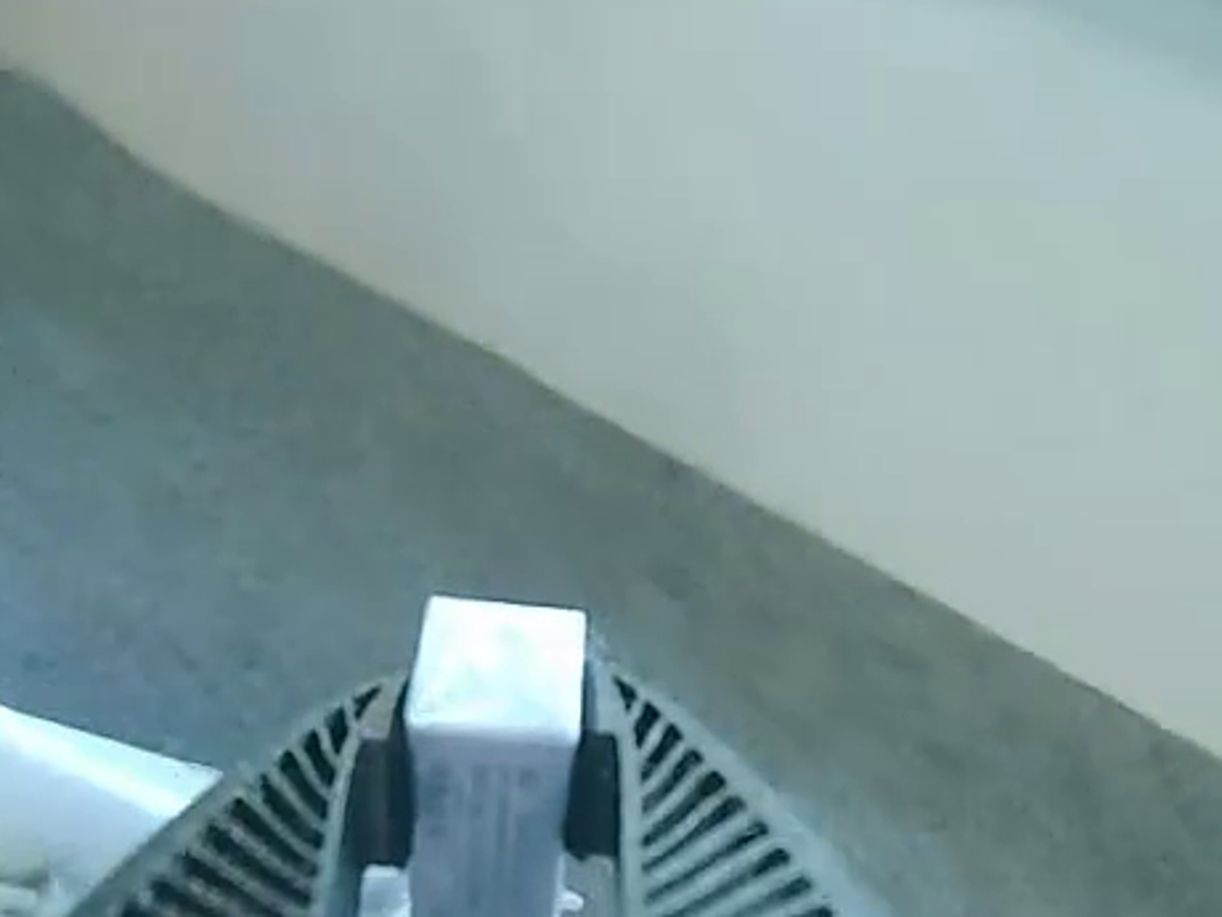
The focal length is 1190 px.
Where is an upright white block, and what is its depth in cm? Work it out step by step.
Pixel: (491, 767)
Edges: (416, 823), (563, 841)
Apparent span = sqrt((563 - 416)^2 + (841 - 823)^2) = 148 px
Actual span ≈ 1.6 cm
Depth = focal length * actual span / apparent span = 1190 * 1.6 / 148 = 12.9 cm
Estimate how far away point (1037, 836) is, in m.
0.391
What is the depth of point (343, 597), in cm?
40.8
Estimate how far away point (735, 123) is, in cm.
42.8
